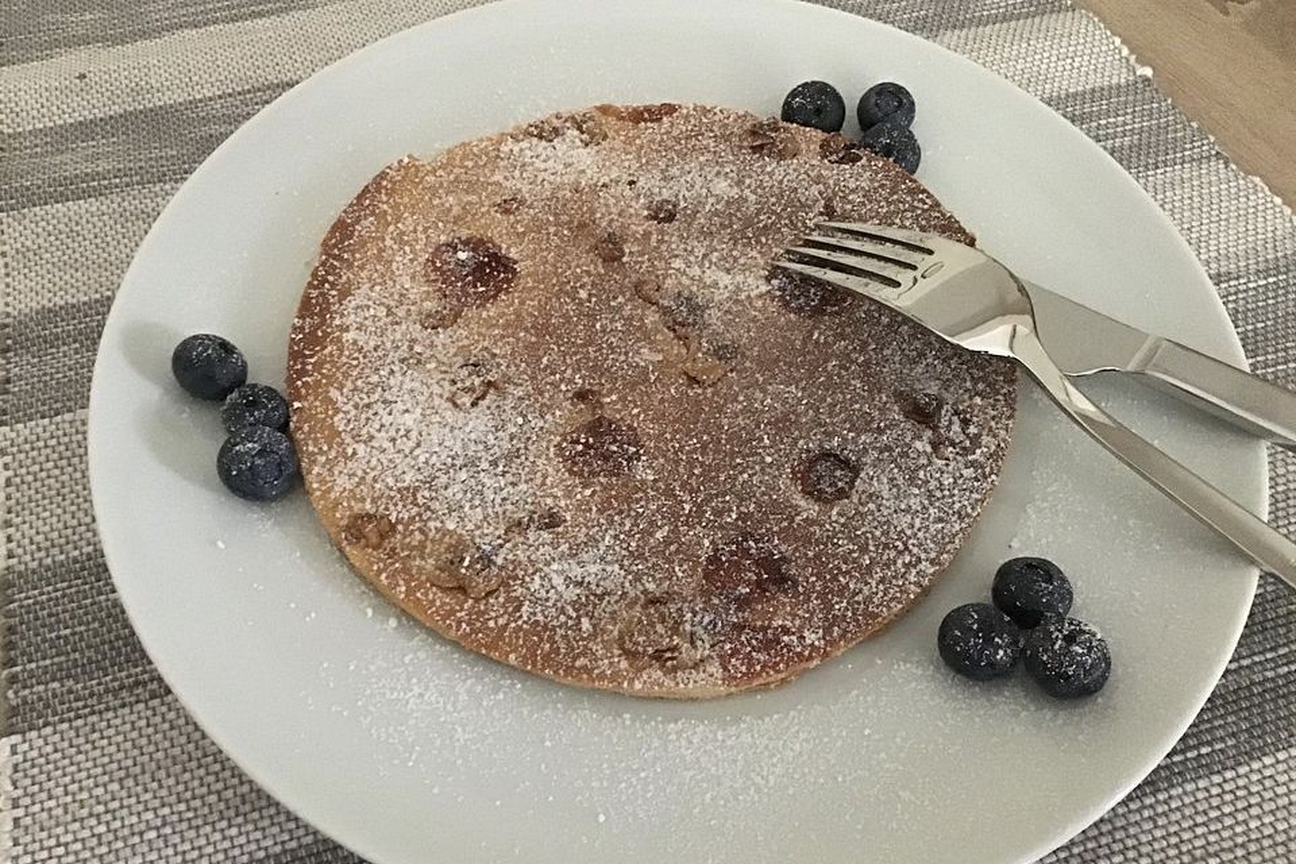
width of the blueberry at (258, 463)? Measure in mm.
18mm
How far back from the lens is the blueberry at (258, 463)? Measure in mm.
405mm
